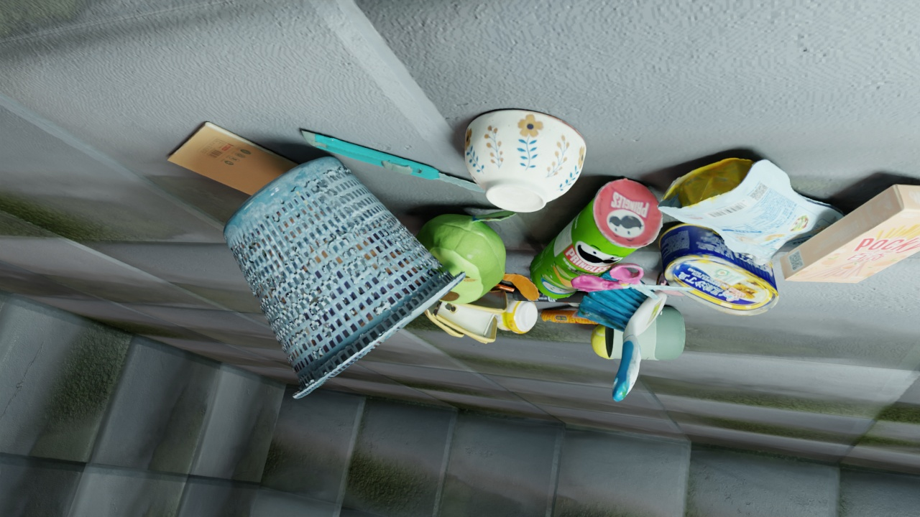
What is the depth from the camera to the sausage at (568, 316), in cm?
109.5
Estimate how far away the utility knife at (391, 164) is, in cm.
70.0
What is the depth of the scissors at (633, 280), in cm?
71.5
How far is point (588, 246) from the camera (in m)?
0.71
